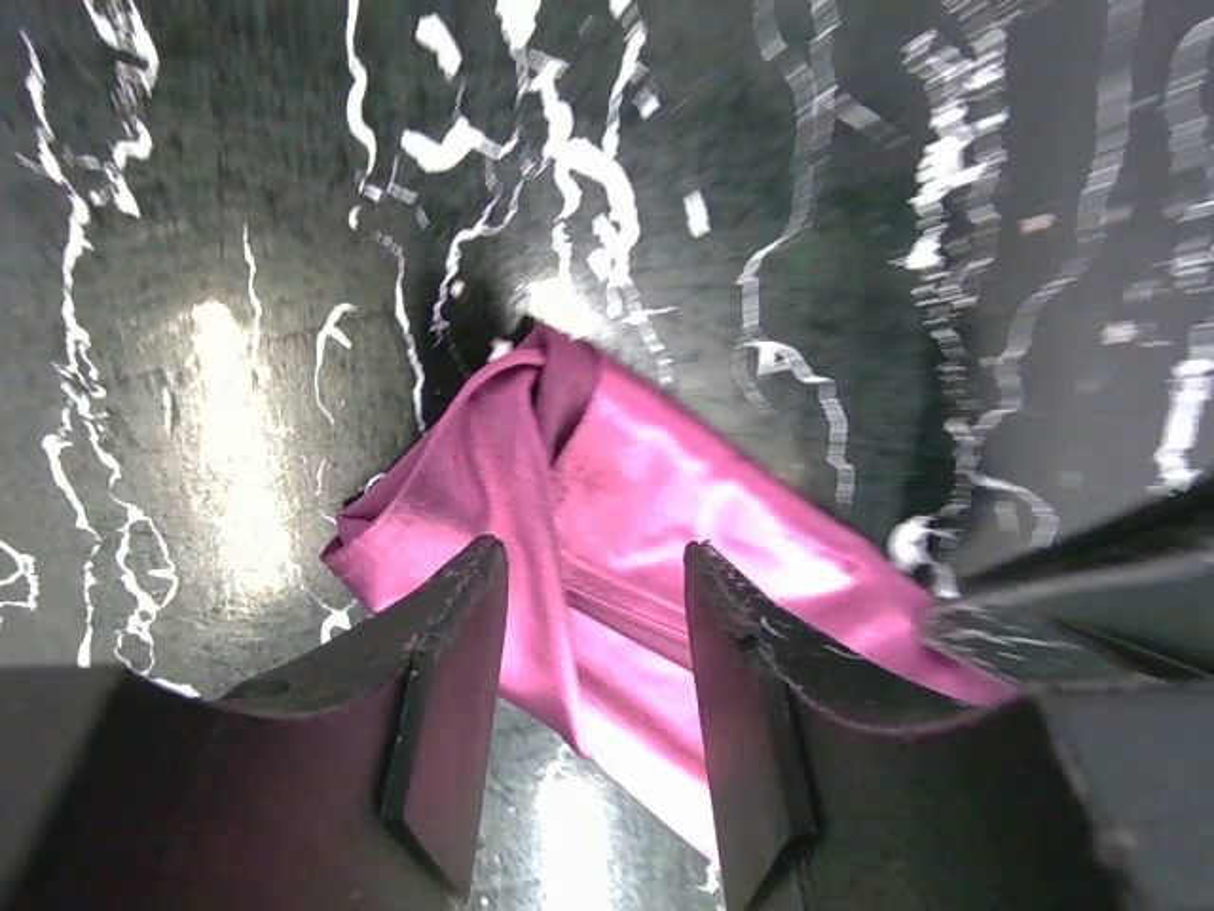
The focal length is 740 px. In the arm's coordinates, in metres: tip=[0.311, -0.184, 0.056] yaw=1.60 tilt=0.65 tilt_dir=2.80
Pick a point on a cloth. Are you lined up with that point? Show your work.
Cloth: pixel (558, 454)
Going straight down, the gripper lands at: (562, 501)
Offset right in the image ≈ -0.001 m
Offset up in the image ≈ 0.012 m
Image right, in the arm's axes = (cos(yaw), sin(yaw)) = (cos(1.60), sin(1.60)) = (-0.029, 1.000)
Image up, in the arm's axes = (-sin(yaw), cos(yaw)) = (-1.000, -0.029)
Move = offset right · image right + offset up · image up = -0.001 · (-0.029, 1.000) + 0.012 · (-1.000, -0.029) = (-0.012, -0.001) m
New position = tip + move = (0.311, -0.184) + (-0.012, -0.001) = (0.299, -0.185) m
Distance to move = √((-0.012)² + (-0.001)²) = 0.012 m
Lined up (within 0.02 m)? 0.012 < 0.02, so yes
